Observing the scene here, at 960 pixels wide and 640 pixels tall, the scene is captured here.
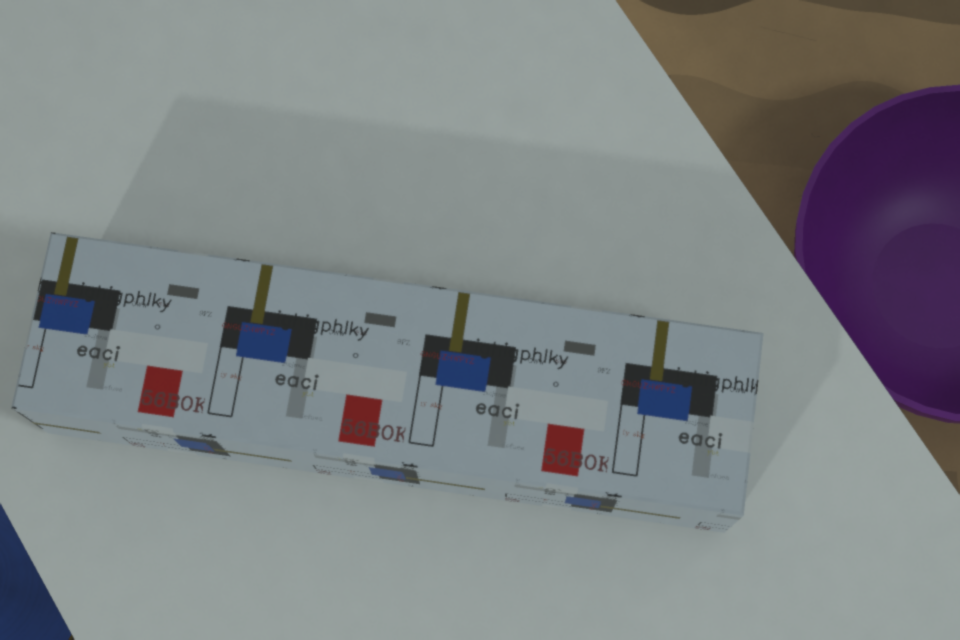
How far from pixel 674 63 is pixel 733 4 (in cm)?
4.3

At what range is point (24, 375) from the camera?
1.361ft

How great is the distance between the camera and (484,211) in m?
0.463

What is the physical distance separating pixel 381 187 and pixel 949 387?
370mm

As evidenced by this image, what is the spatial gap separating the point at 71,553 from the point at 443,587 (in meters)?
0.102

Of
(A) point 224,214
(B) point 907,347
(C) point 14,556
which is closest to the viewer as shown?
(A) point 224,214

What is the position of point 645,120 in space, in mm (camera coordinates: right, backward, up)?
(48, -470, 58)

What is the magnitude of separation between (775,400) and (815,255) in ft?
1.003

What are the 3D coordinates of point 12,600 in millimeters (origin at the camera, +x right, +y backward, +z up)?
(-163, -565, -98)

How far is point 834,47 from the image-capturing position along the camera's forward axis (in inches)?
31.26

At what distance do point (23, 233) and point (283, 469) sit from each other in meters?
0.102

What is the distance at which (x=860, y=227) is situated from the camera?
2.500ft

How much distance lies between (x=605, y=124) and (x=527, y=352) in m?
0.088

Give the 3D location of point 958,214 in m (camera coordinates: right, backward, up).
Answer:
(0.226, -0.766, 0.050)

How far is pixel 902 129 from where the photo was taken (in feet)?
2.439

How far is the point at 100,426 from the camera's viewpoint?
16.57 inches

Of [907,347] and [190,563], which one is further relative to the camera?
[907,347]

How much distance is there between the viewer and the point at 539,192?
0.465 m

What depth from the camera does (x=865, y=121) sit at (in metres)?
0.719

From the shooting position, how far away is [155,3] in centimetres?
48.0

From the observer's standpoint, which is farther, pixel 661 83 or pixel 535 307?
pixel 661 83

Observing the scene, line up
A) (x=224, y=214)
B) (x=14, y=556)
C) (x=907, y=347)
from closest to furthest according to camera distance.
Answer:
(x=224, y=214) < (x=14, y=556) < (x=907, y=347)

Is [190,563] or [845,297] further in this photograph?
[845,297]
